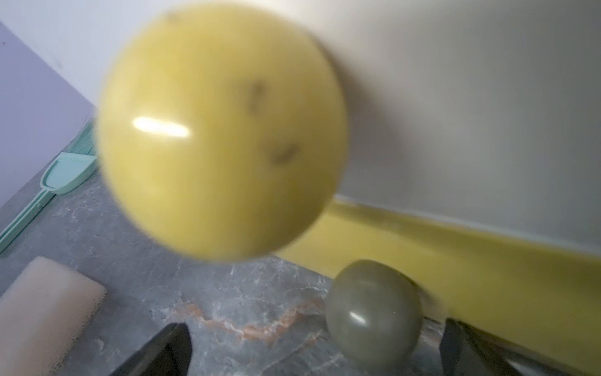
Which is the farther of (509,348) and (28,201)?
(28,201)

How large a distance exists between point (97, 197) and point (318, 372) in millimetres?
294

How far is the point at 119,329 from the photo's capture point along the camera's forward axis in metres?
0.179

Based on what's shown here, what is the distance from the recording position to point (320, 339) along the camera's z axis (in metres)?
0.120

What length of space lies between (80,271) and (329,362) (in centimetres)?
22.6

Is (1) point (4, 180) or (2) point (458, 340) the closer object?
(2) point (458, 340)

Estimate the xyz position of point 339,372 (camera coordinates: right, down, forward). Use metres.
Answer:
(0.016, 0.068, 0.110)

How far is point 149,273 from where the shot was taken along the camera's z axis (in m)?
0.196

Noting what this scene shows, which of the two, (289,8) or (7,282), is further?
(7,282)

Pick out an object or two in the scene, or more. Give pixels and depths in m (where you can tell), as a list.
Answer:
- yellow knob (220, 131)
- grey-green knob (373, 319): 0.079 m

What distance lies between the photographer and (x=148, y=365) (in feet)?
0.269

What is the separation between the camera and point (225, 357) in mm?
135

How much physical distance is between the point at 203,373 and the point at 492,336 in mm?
124

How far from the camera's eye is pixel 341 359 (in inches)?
4.42

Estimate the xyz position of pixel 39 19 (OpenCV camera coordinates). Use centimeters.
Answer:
(-6.7, -4.1, 7.4)

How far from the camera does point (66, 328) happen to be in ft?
0.617

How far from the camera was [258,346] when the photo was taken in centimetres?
13.1

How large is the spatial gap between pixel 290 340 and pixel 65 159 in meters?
0.437
